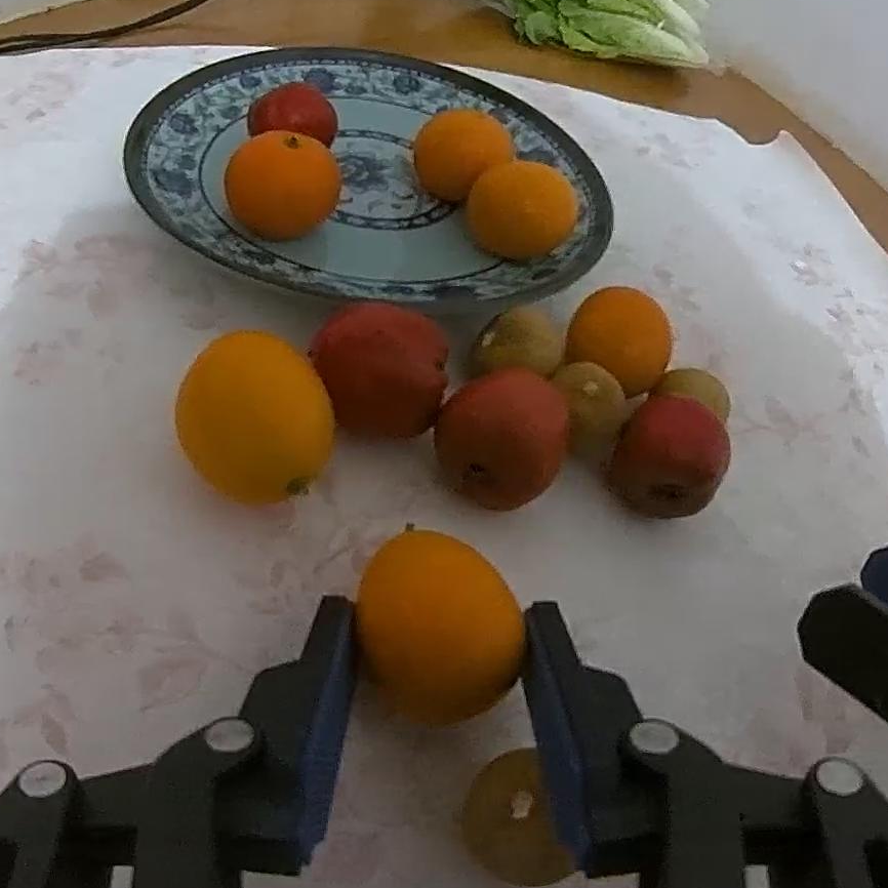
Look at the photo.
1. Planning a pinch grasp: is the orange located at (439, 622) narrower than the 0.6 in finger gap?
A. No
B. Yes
A
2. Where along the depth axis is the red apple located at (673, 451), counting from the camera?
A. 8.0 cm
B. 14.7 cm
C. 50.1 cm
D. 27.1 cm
B
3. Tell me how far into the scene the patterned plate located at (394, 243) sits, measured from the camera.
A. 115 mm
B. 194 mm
B
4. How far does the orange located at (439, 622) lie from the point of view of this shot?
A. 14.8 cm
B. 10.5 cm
B
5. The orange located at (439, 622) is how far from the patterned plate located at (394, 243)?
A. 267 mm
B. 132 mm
B
